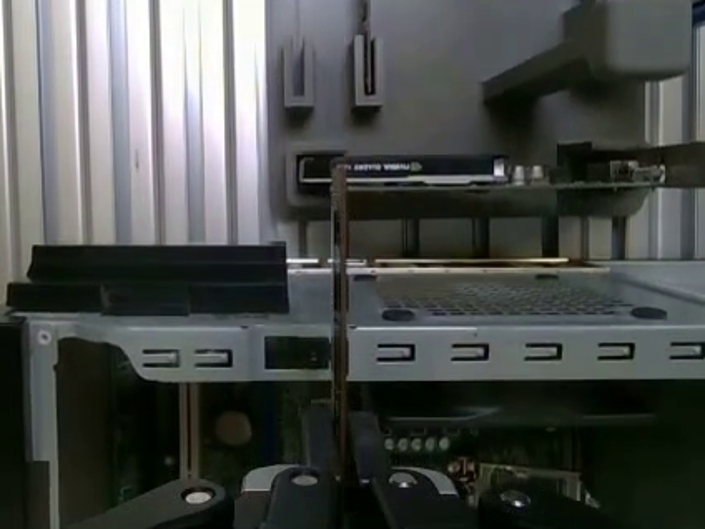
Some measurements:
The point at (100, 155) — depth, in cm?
About 34.2 centimeters from the camera.
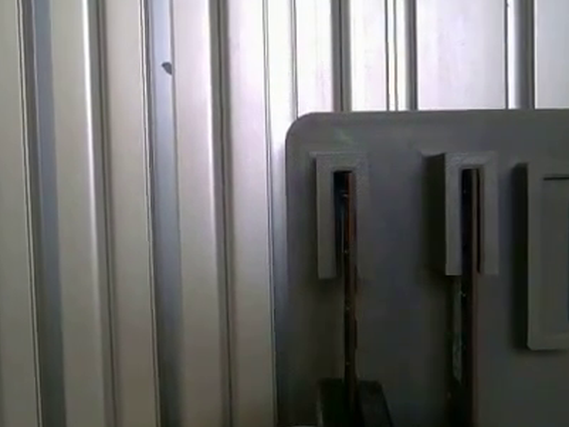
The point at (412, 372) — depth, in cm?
About 17.8 centimeters from the camera.
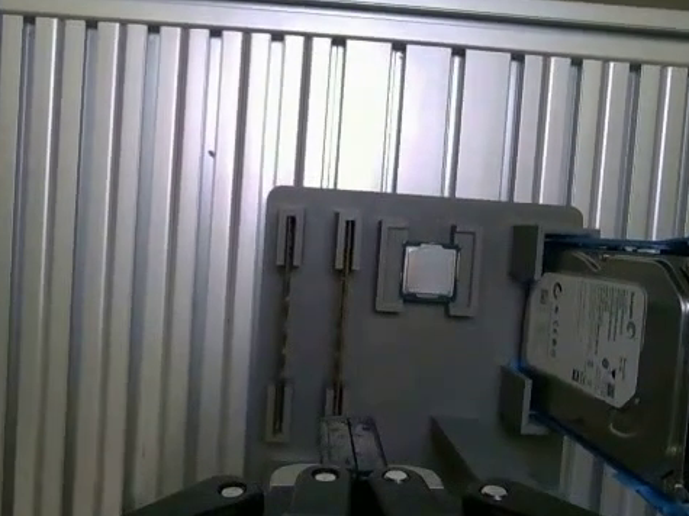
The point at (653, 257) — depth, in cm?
About 26.2 centimeters from the camera.
